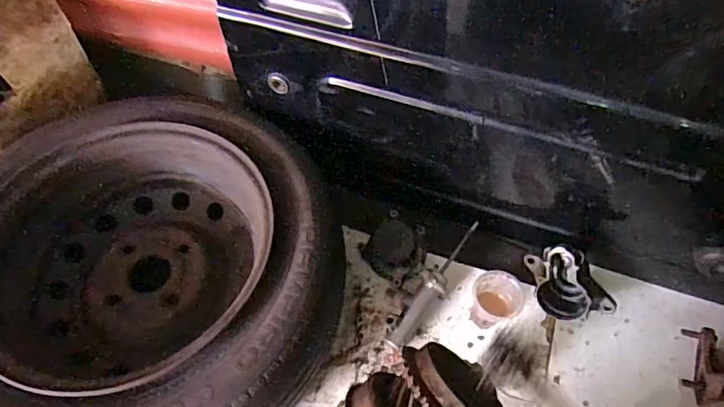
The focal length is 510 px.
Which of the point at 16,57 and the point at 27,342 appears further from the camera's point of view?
the point at 16,57

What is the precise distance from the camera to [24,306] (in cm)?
65.9

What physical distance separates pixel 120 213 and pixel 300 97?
1.099 feet

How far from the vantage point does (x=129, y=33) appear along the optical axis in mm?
890

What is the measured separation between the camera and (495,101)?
625 mm

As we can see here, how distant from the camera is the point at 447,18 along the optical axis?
0.582 metres

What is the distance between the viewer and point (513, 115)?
624 mm

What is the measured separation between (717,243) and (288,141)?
60.8 cm

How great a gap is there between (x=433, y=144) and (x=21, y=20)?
2.069ft

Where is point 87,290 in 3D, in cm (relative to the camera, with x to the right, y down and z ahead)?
(-38.1, 12.0, 71.1)

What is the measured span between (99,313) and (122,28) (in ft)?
1.627

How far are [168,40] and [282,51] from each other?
28.6 centimetres

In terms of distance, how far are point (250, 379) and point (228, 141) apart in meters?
0.335

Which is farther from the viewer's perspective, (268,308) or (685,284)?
(685,284)

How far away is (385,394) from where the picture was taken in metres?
0.271

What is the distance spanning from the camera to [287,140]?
0.785 m

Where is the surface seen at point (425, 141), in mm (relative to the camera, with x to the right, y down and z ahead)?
(93, -91, 745)

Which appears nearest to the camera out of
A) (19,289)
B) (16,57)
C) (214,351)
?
(214,351)

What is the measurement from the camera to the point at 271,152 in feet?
2.286

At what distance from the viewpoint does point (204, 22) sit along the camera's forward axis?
2.666 feet

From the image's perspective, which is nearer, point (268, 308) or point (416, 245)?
point (268, 308)

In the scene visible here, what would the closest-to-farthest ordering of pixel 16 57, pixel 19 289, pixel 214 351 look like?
pixel 214 351
pixel 19 289
pixel 16 57

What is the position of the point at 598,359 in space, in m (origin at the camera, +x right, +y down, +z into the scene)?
(0.344, 0.226, 0.743)
